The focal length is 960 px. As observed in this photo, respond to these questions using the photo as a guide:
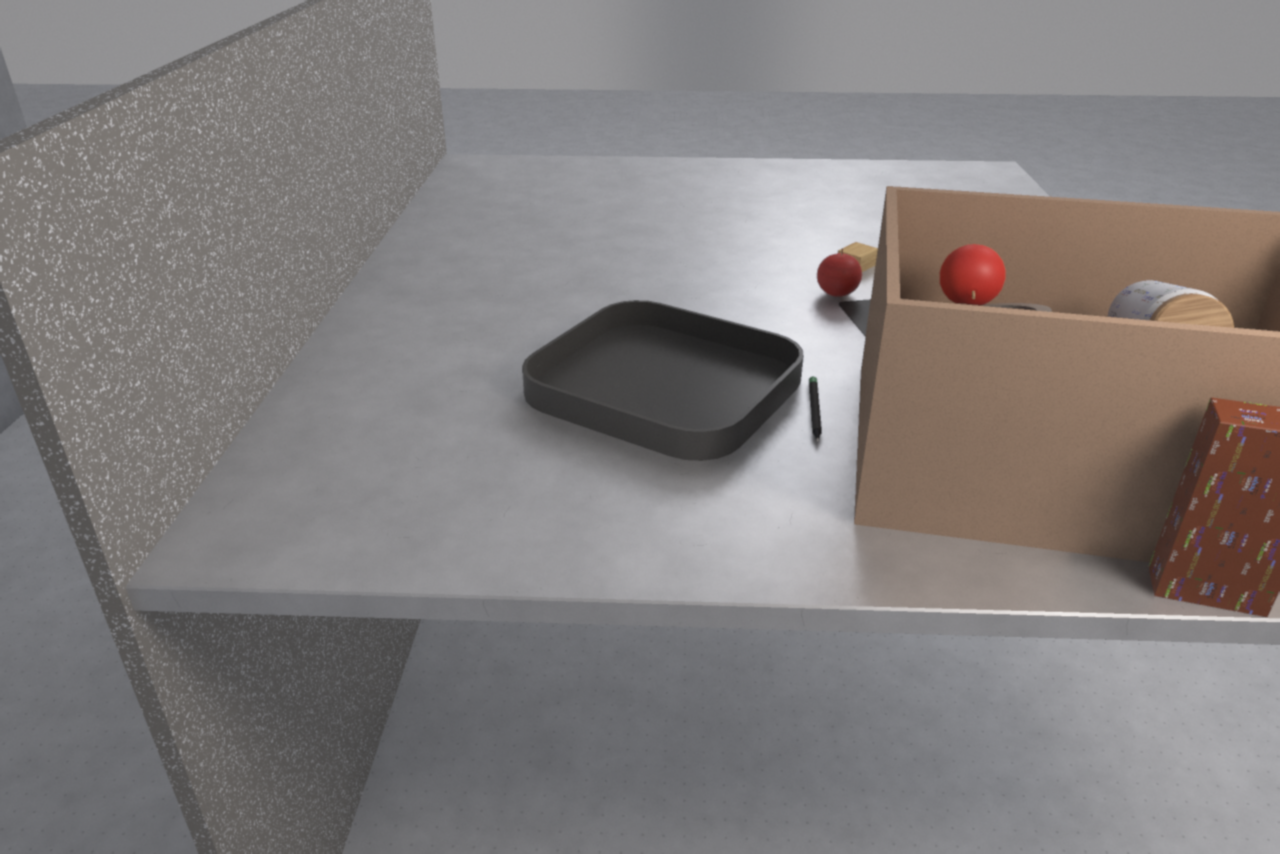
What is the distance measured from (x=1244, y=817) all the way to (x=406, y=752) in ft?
4.134

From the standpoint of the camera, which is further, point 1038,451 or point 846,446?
point 846,446

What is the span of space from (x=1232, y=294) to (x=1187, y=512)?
35.7 centimetres

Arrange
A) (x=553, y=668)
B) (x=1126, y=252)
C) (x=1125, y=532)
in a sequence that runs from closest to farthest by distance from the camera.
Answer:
(x=1125, y=532)
(x=1126, y=252)
(x=553, y=668)

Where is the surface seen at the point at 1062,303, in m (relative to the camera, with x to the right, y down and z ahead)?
(0.450, -0.131, 1.021)

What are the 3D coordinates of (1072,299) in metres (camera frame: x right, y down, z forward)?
(0.458, -0.135, 1.017)

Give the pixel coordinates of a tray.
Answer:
(664,378)

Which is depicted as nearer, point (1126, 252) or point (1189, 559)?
point (1189, 559)

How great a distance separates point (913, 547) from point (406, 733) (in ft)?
3.293

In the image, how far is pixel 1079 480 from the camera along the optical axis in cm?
80.3

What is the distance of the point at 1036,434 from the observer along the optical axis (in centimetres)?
78.9

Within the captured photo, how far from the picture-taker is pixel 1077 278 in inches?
39.55

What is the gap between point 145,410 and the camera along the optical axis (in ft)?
2.713

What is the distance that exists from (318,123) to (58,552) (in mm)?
1221

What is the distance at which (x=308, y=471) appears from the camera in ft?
3.102

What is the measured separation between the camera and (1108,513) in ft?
2.668

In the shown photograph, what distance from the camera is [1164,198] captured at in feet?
12.362

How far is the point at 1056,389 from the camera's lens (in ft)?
2.511
